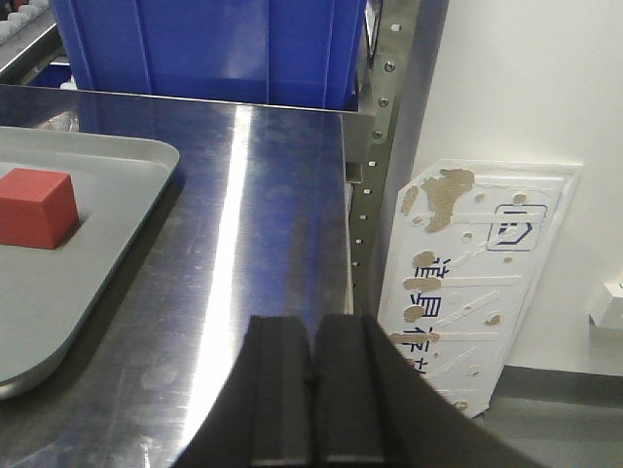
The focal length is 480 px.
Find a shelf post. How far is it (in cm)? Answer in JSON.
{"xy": [384, 128], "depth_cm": 69.9}
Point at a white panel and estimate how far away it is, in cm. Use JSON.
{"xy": [477, 274], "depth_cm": 92.4}
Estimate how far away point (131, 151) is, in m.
0.392
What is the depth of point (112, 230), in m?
0.316
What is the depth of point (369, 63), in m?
0.659
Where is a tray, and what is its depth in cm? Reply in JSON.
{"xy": [147, 161], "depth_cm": 39.2}
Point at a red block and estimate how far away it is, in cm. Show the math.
Pixel: (34, 207)
Edge pixels: (39, 170), (39, 248)
Size in pixels = 248 - 170 = 78 px
True size ≈ 4.7 cm
Depth = focal length × true size / size in pixels = 480 × 4.7 / 78 = 28.9 cm
